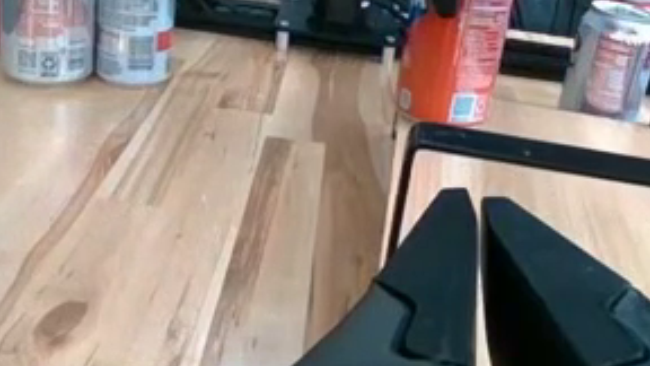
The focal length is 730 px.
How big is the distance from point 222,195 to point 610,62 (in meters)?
0.308

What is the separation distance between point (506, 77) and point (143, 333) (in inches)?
19.92

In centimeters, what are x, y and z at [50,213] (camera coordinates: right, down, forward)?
(-15.1, 1.5, 43.8)

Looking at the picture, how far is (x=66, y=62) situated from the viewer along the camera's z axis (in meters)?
0.577

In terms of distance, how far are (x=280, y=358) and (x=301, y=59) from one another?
41.6cm

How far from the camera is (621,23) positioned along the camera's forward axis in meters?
0.531

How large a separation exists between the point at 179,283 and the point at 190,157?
0.138 metres

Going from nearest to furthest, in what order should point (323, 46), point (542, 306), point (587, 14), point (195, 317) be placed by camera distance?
point (542, 306), point (195, 317), point (587, 14), point (323, 46)

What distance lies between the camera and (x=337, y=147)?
1.820ft

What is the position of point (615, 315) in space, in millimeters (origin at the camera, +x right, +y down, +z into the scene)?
(27, 12, 67)

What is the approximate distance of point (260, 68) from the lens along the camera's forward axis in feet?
2.226

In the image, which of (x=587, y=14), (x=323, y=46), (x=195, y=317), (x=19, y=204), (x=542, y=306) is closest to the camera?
(x=542, y=306)

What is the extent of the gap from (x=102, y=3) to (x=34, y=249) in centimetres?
23.8

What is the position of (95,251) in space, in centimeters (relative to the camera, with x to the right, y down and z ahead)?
(-11.8, 3.4, 41.2)

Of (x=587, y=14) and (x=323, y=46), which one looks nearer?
(x=587, y=14)

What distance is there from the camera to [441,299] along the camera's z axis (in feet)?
0.236

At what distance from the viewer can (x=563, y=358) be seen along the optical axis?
65mm

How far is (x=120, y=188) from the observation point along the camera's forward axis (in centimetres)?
47.0

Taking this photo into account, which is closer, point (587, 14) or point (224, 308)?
point (224, 308)

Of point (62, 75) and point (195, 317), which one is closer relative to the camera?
point (195, 317)

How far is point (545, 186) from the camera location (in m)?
0.522

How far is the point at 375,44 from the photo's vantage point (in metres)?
0.742

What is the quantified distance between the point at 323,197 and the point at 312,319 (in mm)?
122
